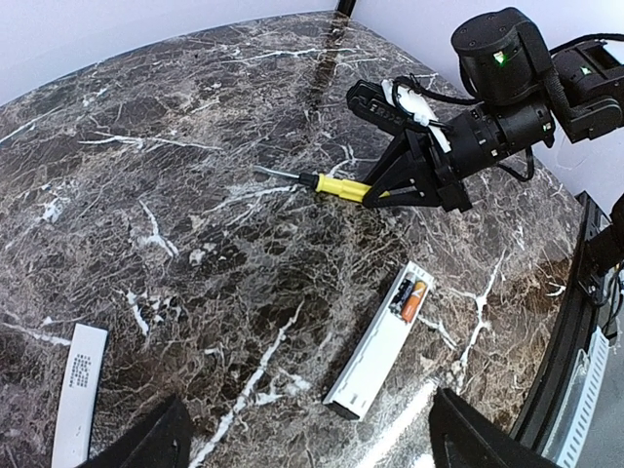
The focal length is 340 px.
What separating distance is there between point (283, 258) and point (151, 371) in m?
0.147

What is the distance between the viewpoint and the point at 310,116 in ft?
1.357

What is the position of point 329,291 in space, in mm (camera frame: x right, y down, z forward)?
(22, 48, 289)

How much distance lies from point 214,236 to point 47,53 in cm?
40.2

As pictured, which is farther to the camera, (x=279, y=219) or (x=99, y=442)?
(x=279, y=219)

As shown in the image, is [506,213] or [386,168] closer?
[386,168]

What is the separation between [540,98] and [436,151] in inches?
4.24

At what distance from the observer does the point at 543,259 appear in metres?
0.386

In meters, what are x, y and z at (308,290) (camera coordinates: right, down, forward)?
(0.004, 0.047, 0.285)

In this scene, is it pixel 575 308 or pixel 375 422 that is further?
pixel 575 308

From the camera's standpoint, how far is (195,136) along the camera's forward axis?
0.350 metres

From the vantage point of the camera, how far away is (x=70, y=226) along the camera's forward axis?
259 mm

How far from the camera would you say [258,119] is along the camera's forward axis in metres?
0.388

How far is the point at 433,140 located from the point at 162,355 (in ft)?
0.927

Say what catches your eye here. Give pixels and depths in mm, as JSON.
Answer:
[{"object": "flat whitish cover strip", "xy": [78, 395], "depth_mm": 188}]

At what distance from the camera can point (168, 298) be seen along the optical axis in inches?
9.89

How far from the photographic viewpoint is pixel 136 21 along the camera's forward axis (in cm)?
41.5

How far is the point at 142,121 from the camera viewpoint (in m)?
0.345
